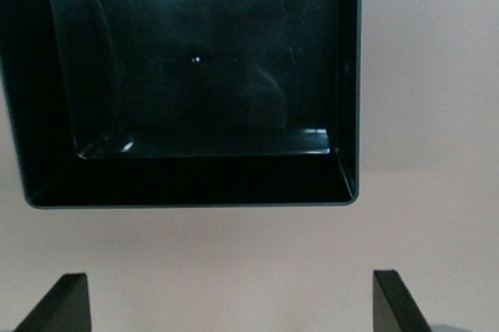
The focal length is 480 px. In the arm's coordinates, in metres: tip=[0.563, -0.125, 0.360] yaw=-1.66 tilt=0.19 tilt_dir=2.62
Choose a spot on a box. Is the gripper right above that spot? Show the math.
Box: at (350, 66)
Where the gripper would land: (276, 62)
Offset right in the picture ≈ 0.071 m
Offset up in the picture ≈ 0.009 m
Picture right, in the arm's axes = (cos(yaw), sin(yaw)) = (cos(-1.66), sin(-1.66)) = (-0.089, -0.996)
Picture up, in the arm's axes = (-sin(yaw), cos(yaw)) = (0.996, -0.089)
Move = offset right × picture right + offset up × picture up = 0.071 × (-0.089, -0.996) + 0.009 × (0.996, -0.089) = (0.003, -0.072) m
New position = tip + move = (0.563, -0.125) + (0.003, -0.072) = (0.566, -0.197) m
Length of the move = √(0.003² + (-0.072)²) = 0.072 m
Lined up (within 0.02 m)? 0.072 ≥ 0.02, so no
